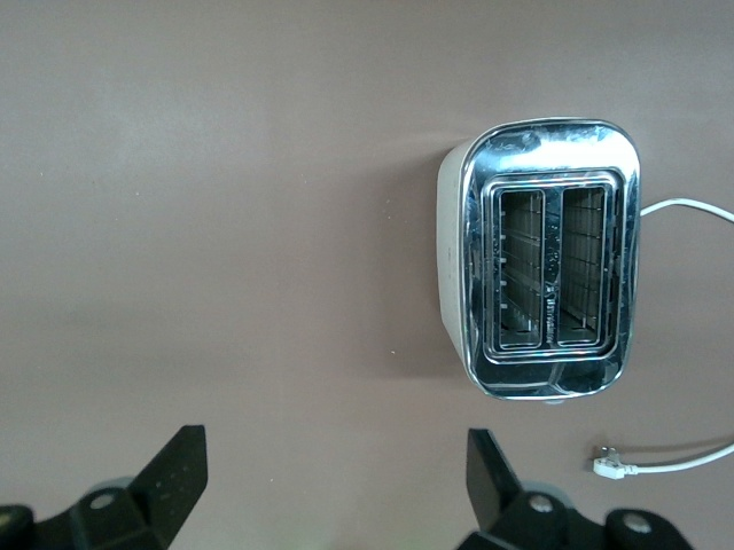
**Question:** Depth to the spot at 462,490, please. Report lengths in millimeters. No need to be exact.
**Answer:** It's 622 mm away.

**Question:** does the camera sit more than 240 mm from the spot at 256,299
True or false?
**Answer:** True

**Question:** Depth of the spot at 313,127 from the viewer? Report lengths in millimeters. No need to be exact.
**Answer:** About 530 mm from the camera.

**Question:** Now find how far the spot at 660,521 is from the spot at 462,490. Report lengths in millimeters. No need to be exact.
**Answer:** Roughly 588 mm.

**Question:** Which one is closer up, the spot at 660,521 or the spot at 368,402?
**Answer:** The spot at 660,521 sits closer.

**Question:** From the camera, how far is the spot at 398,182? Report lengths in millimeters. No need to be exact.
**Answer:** 542 mm, roughly.

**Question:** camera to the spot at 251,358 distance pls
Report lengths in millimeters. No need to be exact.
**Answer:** Roughly 585 mm from the viewpoint.

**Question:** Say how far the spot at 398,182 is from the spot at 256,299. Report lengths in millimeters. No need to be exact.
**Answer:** The distance is about 233 mm.

